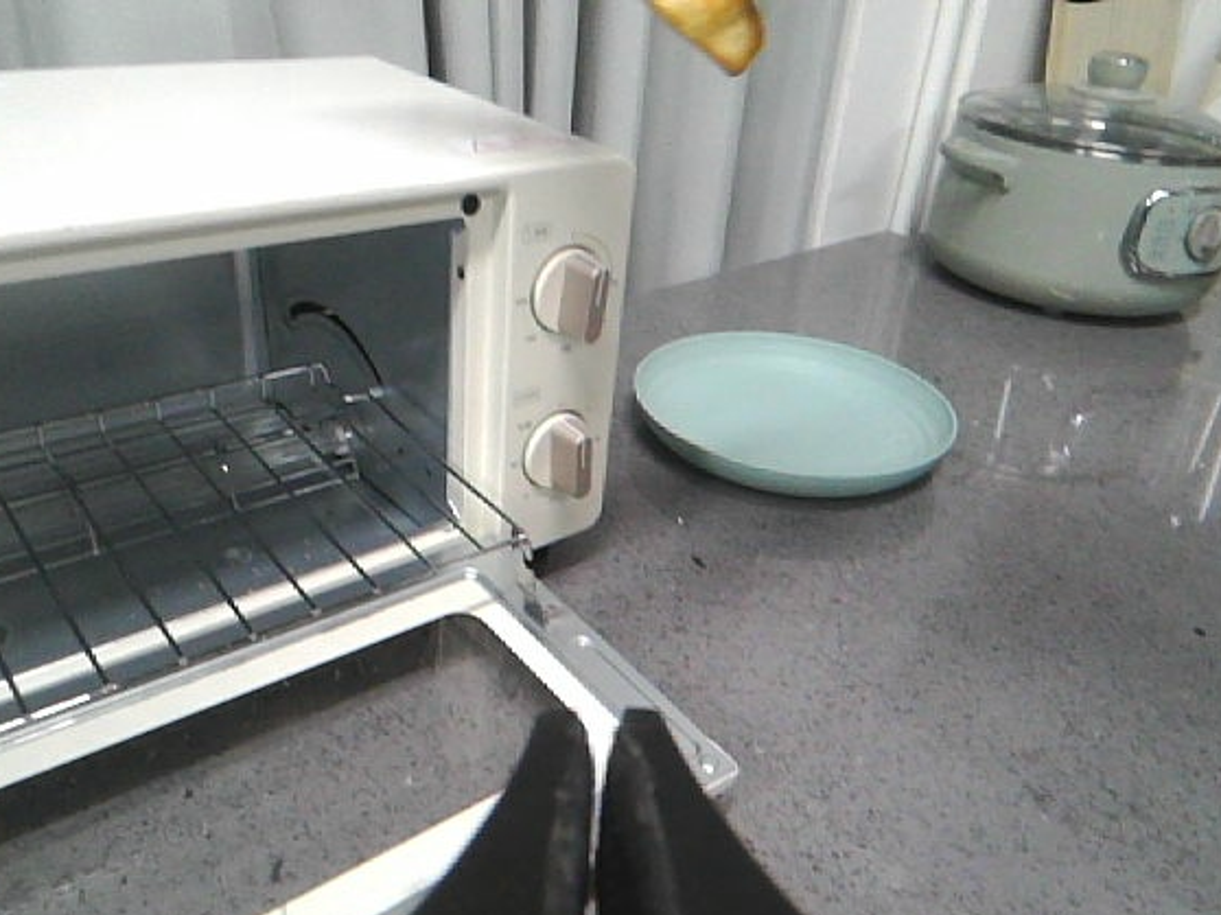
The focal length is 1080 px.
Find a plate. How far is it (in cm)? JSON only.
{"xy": [769, 410], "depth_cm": 68.6}
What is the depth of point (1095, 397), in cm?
74.6
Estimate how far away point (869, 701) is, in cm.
46.5
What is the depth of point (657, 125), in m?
0.848
